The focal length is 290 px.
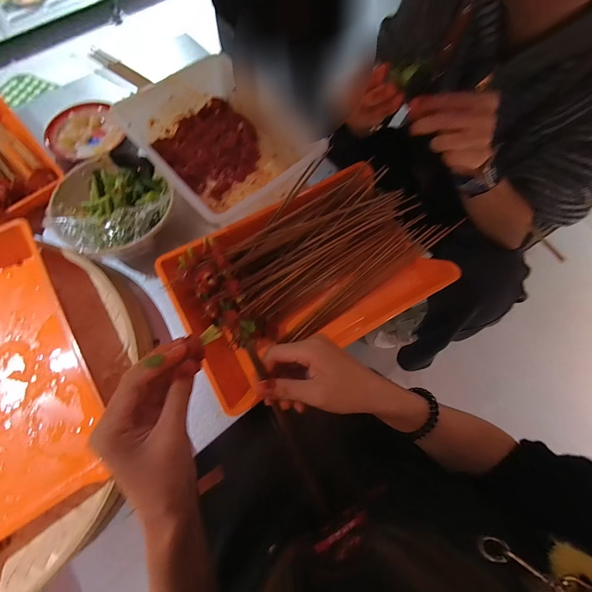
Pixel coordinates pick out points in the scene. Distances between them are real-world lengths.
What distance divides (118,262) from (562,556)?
2.013ft

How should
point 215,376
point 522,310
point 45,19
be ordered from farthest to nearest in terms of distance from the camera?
point 45,19 > point 522,310 > point 215,376

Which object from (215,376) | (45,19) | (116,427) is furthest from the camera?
(45,19)

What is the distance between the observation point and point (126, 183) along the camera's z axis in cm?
47.5

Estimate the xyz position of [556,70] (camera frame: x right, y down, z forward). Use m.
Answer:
(0.336, -0.291, 0.372)

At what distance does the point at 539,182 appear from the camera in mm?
420

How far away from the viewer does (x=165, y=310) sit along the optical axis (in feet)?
1.515

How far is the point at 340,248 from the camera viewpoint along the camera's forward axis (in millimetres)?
462

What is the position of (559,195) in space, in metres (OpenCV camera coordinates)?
(0.382, -0.146, 0.418)

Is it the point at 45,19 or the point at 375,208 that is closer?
the point at 375,208

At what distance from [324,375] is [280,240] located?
0.752 ft

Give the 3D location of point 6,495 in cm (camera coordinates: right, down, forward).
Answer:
(-35.2, 24.3, 35.0)

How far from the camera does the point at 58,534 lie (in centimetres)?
34.2

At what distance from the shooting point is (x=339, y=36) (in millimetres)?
706

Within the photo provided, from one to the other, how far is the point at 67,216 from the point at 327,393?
46.6 centimetres

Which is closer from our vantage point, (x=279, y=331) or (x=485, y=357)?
(x=279, y=331)

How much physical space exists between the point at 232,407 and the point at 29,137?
2.038 ft

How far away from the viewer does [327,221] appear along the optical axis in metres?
0.450

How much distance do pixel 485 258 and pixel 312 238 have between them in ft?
1.110

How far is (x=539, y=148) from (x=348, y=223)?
0.924ft

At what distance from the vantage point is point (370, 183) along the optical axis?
1.569 ft

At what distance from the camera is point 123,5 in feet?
5.028

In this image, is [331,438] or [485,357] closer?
[331,438]
